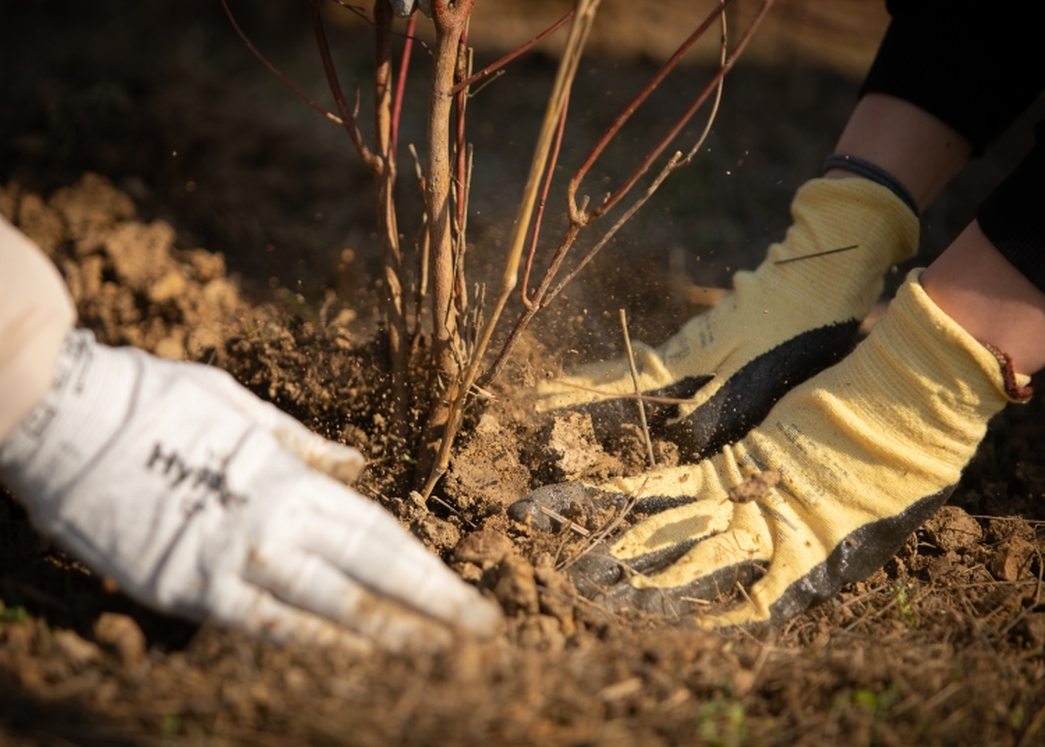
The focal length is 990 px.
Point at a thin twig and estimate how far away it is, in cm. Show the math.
Position in the image: (544, 204)
Opposite edges: (524, 304), (566, 101)
Size in pixels = sqrt((566 - 524)^2 + (304 - 101)^2) = 207 px
True size ≈ 9.1 cm
Depth = focal length * true size / size in pixels = 990 * 9.1 / 207 = 43.5 cm
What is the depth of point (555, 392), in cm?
53.2
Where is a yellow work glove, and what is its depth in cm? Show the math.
Position in the image: (822, 471)
Opposite edges: (597, 597), (1006, 363)
Size in pixels = sqrt((1006 - 597)^2 + (597 - 363)^2) = 471 px
True size ≈ 22.9 cm
Depth = focal length * true size / size in pixels = 990 * 22.9 / 471 = 48.1 cm
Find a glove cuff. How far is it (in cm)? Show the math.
Position in the image: (927, 379)
Opposite edges: (889, 308), (970, 457)
Size in pixels = sqrt((970 - 889)^2 + (457 - 308)^2) = 170 px
True size ≈ 8.2 cm
Depth = focal length * true size / size in pixels = 990 * 8.2 / 170 = 47.8 cm
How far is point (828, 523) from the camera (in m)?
0.479
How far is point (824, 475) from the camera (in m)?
0.492
